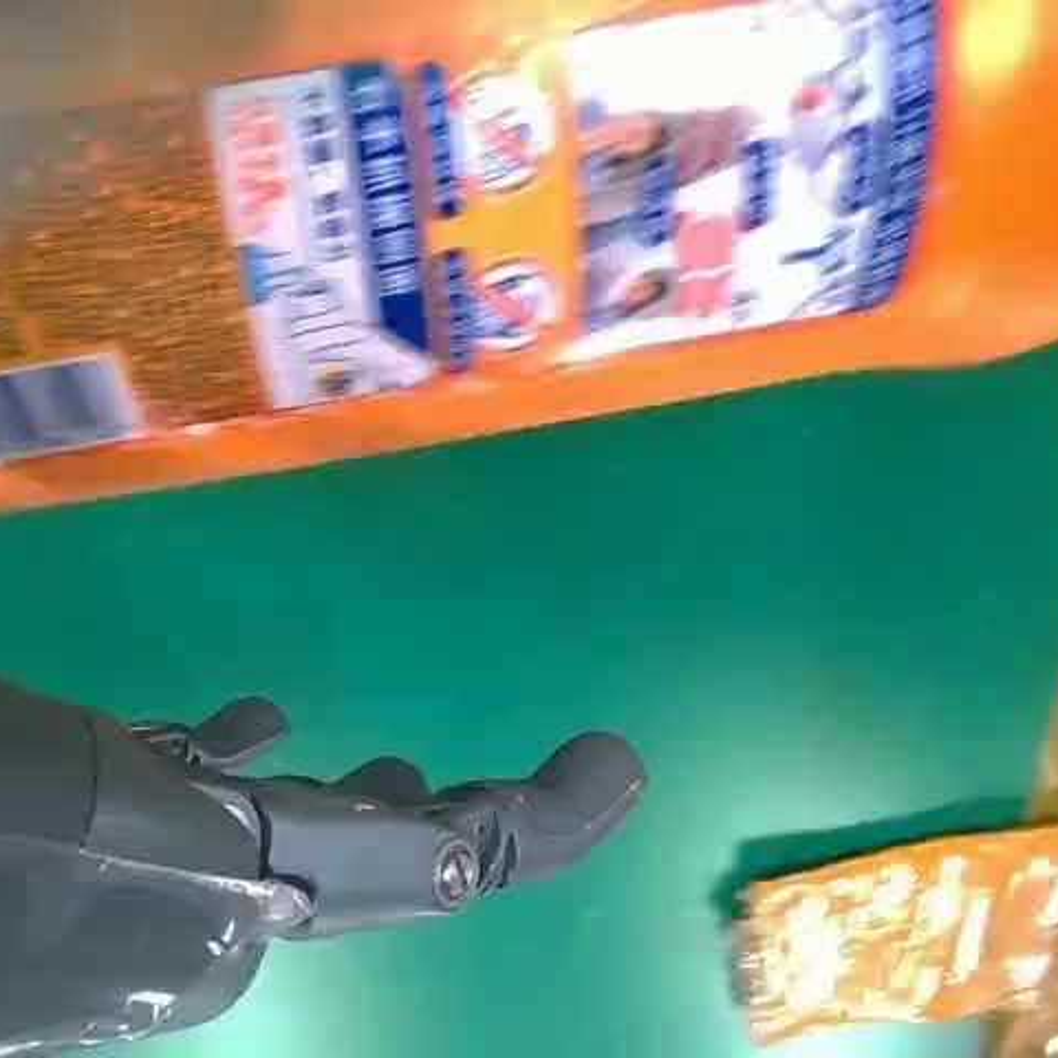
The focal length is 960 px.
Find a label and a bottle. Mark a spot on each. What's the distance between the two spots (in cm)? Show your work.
Label: at (757, 109), depth ≈ 12.5 cm
Bottle: at (192, 241), depth ≈ 12.8 cm
Difference across the image ≈ 7.7 cm
Depth difference = 12.8 - 12.5 = 0.3 cm
Distance = √(difference across the image² + depth difference²) = √(7.7² + 0.3²) = 7.7 cm
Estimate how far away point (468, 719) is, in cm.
28.0
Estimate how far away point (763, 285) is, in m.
0.14
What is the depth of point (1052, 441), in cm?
23.1
